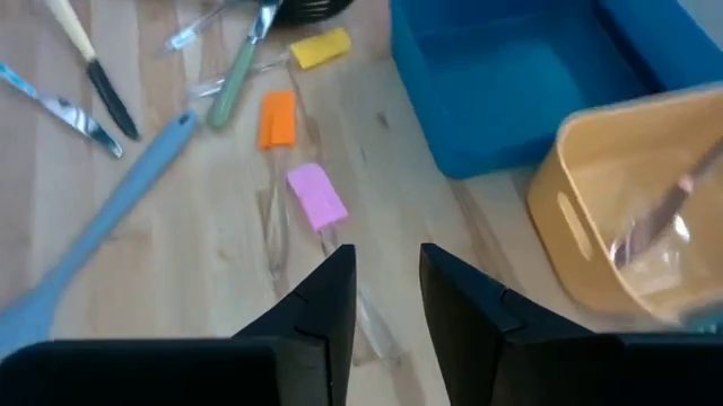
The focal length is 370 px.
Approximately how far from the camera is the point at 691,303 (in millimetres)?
257

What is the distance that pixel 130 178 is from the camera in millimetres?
303

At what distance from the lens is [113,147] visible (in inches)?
12.59

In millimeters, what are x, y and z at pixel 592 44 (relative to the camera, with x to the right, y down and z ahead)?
(249, -167, 389)

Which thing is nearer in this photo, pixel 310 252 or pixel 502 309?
pixel 502 309

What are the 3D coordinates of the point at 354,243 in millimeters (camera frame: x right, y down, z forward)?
(-5, 35, 299)

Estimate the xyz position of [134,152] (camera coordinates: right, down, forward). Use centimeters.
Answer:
(-19.8, -4.2, 32.1)

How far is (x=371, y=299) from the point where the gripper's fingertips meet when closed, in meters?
0.18

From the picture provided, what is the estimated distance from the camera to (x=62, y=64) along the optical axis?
0.35 metres

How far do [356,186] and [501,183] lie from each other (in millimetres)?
128

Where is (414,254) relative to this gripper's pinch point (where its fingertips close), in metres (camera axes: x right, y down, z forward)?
(0.033, 0.025, 0.188)

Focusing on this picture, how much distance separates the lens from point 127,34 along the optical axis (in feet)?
1.22

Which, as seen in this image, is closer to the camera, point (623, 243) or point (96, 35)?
point (623, 243)

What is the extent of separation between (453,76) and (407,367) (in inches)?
10.75

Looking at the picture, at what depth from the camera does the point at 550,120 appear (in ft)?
1.15

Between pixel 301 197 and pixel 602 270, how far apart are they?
0.22 meters

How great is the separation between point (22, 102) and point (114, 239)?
0.17 meters

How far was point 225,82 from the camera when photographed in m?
0.34

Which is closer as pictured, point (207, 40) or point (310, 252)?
point (310, 252)

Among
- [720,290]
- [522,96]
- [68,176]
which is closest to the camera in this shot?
[720,290]

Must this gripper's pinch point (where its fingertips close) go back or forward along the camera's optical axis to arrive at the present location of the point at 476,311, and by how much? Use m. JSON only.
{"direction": "back", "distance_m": 0.040}

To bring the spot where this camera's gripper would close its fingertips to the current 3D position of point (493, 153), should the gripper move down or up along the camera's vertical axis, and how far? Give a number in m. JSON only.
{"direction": "up", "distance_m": 0.053}

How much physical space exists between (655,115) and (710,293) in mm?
137

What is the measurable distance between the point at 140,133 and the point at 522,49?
1.266 ft

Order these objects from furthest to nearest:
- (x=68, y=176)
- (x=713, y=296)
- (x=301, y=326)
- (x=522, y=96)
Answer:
(x=522, y=96), (x=68, y=176), (x=713, y=296), (x=301, y=326)

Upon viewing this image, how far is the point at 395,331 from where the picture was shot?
10.80 inches

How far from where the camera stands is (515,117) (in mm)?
351
